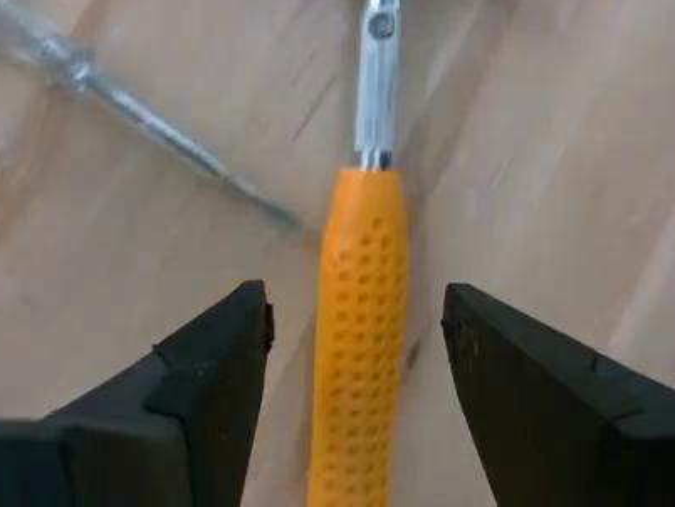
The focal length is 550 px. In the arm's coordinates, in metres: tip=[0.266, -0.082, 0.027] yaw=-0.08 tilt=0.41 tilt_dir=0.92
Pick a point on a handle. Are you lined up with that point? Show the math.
Handle: at (360, 321)
Spot straight below the gripper: (325, 290)
Error right in the image ≈ 0.008 m
Error up in the image ≈ -0.007 m
Image right, in the arm's axes = (cos(yaw), sin(yaw)) = (cos(-0.08), sin(-0.08)) = (0.997, -0.080)
Image up, in the arm's axes = (-sin(yaw), cos(yaw)) = (0.080, 0.997)
Move = error right × image right + error up × image up = 0.008 × (0.997, -0.080) + (-0.007) × (0.080, 0.997) = (0.007, -0.008) m
Goal = tip + move = (0.266, -0.082) + (0.007, -0.008) = (0.273, -0.090) m
Distance to move = √(0.007² + (-0.008)²) = 0.011 m
Lined up (within 0.02 m)? 0.011 < 0.02, so yes
